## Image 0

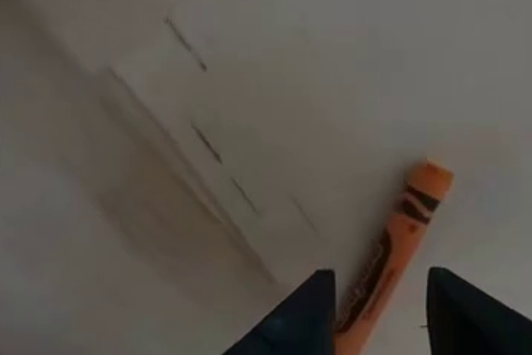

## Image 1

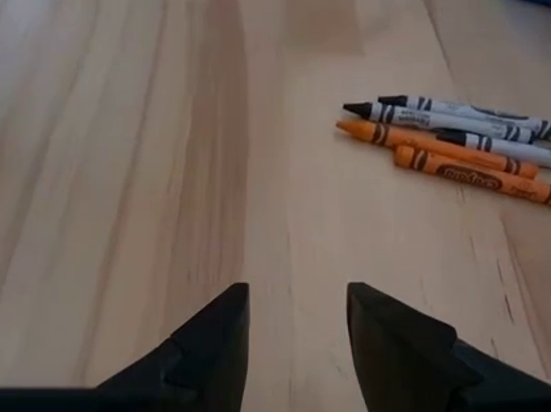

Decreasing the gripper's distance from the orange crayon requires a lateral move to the right.
